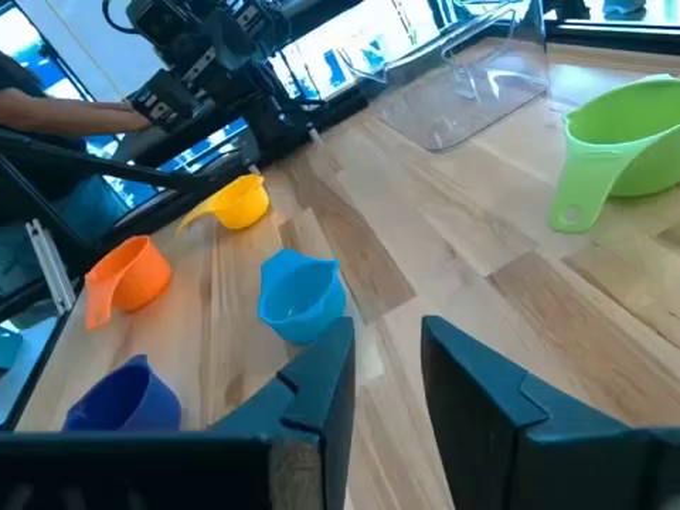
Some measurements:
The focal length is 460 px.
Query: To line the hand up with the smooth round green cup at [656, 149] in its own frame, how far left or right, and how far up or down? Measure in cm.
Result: 17.0 to the right, 2.1 up
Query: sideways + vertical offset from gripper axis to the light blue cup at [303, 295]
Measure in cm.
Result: 4.7 to the left, 10.0 down
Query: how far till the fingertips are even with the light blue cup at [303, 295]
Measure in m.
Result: 0.233
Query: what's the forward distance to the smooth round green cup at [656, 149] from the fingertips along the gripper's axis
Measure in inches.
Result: 7.0
